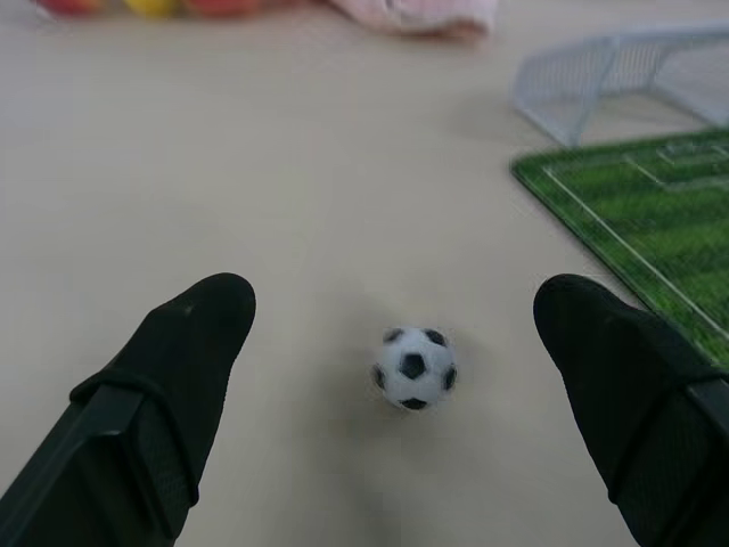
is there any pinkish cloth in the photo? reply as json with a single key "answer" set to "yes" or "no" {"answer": "yes"}
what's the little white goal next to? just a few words the green soccer field mat
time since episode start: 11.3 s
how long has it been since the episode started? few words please 11.3 s
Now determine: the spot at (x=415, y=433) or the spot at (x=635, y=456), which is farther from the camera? spot at (x=415, y=433)
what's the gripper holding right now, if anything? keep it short nothing, it's empty
